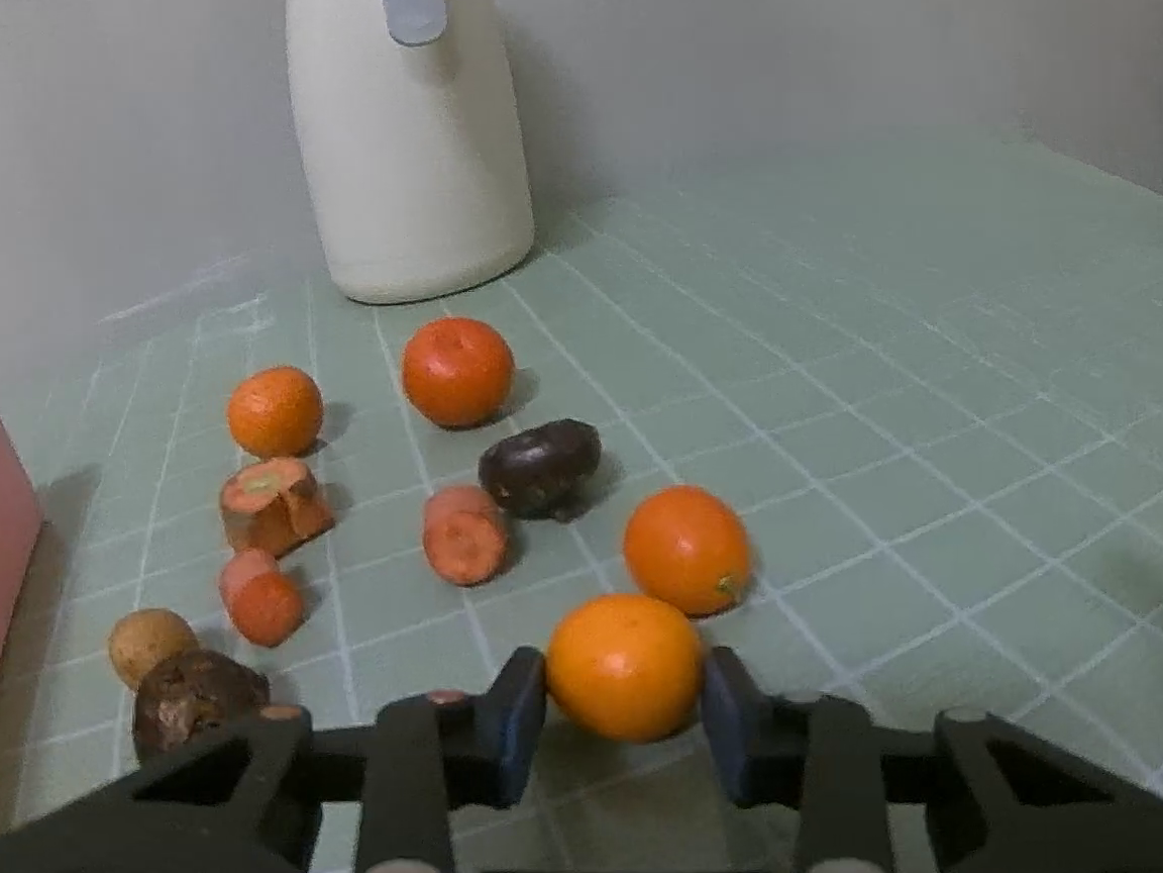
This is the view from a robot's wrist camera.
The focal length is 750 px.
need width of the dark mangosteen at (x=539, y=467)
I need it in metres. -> I'd estimate 0.034 m.
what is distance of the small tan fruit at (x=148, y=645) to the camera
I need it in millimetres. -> Approximately 157 mm.
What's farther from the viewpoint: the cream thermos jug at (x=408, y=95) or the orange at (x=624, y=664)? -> The cream thermos jug is further away.
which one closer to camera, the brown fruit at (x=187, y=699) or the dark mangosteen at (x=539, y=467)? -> I'd say the brown fruit.
